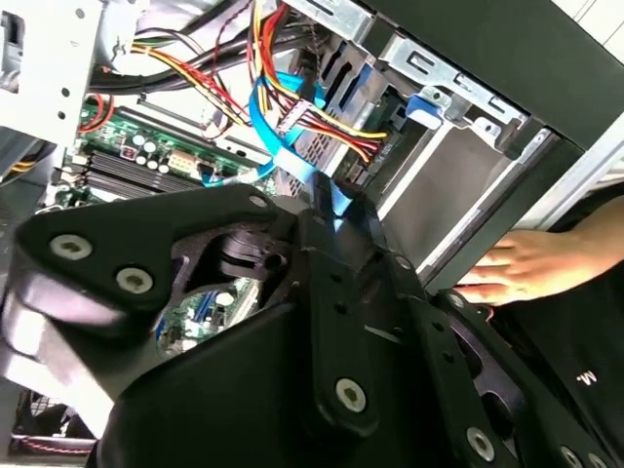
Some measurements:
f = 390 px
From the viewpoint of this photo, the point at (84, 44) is one hundred thirty-nine millimetres away.
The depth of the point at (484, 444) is sixty-eight millimetres.
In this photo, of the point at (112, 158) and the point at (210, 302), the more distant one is the point at (210, 302).
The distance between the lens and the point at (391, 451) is sixty-seven millimetres.
